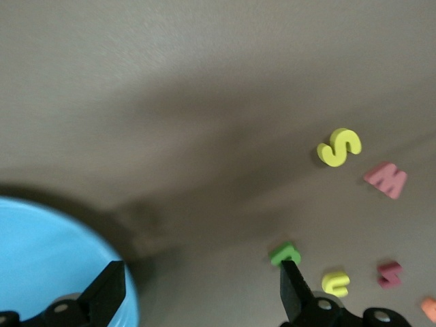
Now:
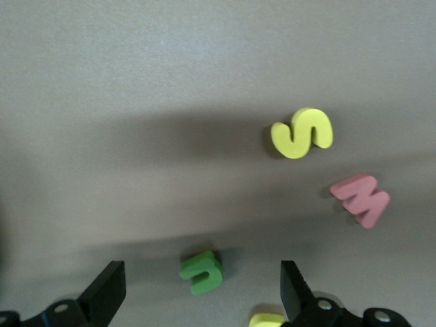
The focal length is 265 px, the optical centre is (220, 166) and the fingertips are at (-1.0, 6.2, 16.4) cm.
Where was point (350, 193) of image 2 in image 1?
[378, 178]
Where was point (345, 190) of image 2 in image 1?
[374, 177]
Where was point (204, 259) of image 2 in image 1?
[286, 248]
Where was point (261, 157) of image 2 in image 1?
[313, 170]
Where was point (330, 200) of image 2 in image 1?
[364, 185]
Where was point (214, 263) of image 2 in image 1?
[293, 249]
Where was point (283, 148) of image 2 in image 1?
[329, 161]
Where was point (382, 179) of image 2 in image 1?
[398, 162]
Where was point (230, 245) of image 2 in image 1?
[301, 234]
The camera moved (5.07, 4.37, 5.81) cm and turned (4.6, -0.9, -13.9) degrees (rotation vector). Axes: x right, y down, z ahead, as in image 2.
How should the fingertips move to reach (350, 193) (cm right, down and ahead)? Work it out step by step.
Same point in image 1: (378, 178)
Lens distortion: small
Without the rotation = (378, 178) rotated by (-4.6, 0.9, 13.9) degrees = (375, 239)
Disparity in y = 239 - 193 = 46 px
Pixels from centre = 239 - 166 = 73 px
Depth = (focal length · move down - pixels from centre · move ahead) / disparity = (265 · 4.37 - 73 · 5.81) / 46 = (1158.05 - 424.13) / 46 = 733.92 / 46 = 16.0 cm
Right of the camera = (x - centre x) · depth / focal length = (350 - 220) · 16.0 / 265 = 7.8 cm
Down from the camera = (y - centre y) · depth / focal length = (193 - 166) · 16.0 / 265 = 1.6 cm
Offset = (right, down, depth) - fingertips = (7.8, 1.6, 16.0) - (-1.0, 6.2, 16.4) = (8.8, -4.6, -0.4) cm
Would closing now pinch that exact spot? no
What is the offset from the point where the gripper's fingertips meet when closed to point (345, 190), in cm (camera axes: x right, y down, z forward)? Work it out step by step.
Same point in image 1: (374, 177)
Lens distortion: small
Without the rotation = (374, 177) rotated by (-4.6, 0.9, 13.9) degrees = (372, 237)
Disparity in y = 237 - 190 = 47 px
Pixels from centre = 237 - 166 = 71 px
Depth = (focal length · move down - pixels from centre · move ahead) / disparity = (265 · 4.37 - 71 · 5.81) / 47 = (1158.05 - 412.51) / 47 = 745.54 / 47 = 15.9 cm
Right of the camera = (x - centre x) · depth / focal length = (345 - 220) · 15.9 / 265 = 7.5 cm
Down from the camera = (y - centre y) · depth / focal length = (190 - 166) · 15.9 / 265 = 1.4 cm
Offset = (right, down, depth) - fingertips = (7.5, 1.4, 15.9) - (-1.0, 6.2, 16.4) = (8.5, -4.8, -0.5) cm
Would closing now pinch that exact spot? no
